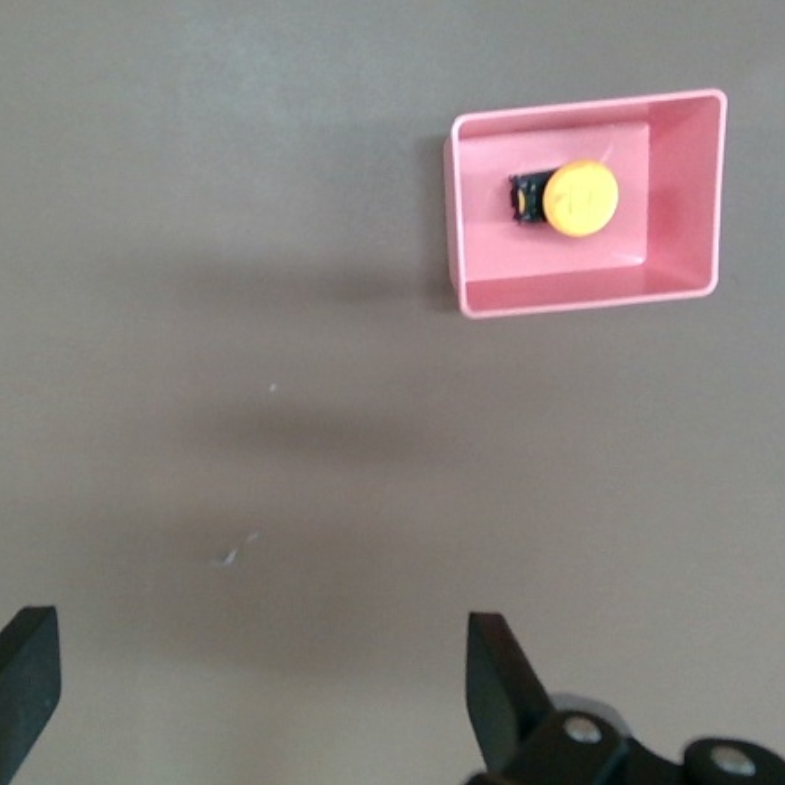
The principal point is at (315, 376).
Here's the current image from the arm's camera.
To reach the yellow button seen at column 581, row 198, what x, y, z offset in centimeters should be added to the fingertip position? Axes are the camera's: x right, y down, z forward. (15.0, -15.3, 19.9)
